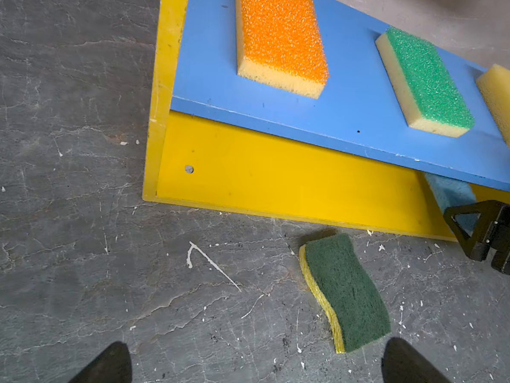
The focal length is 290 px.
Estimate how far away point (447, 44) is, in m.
0.57
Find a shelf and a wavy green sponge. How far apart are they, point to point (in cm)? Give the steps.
Shelf: pixel (270, 169), depth ≈ 36.1 cm
Wavy green sponge: pixel (345, 293), depth ≈ 31.1 cm
Difference across the image ≈ 15.2 cm
Depth difference = 36.1 - 31.1 = 5.0 cm
Total distance = √(difference across the image² + depth difference²) = √(15.2² + 5.0²) = 16.0 cm
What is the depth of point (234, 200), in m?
0.32
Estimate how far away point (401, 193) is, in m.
0.43
